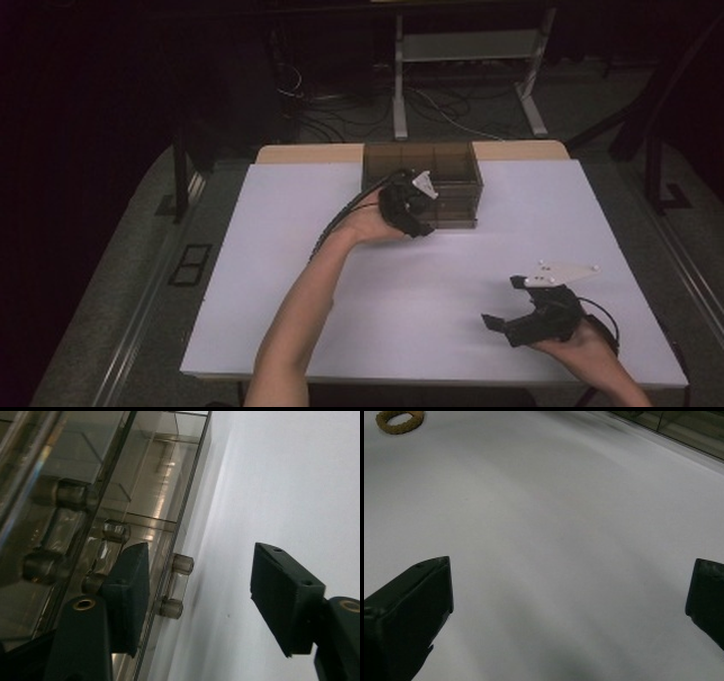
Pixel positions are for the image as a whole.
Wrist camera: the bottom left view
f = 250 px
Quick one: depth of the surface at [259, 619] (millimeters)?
147 millimeters

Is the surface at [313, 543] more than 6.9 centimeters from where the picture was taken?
Yes

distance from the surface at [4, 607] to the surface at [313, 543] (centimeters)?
16.3 centimeters

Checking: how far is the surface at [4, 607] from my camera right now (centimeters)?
6.9 centimeters

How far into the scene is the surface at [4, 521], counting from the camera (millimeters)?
63 millimeters

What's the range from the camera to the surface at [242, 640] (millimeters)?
144 millimeters

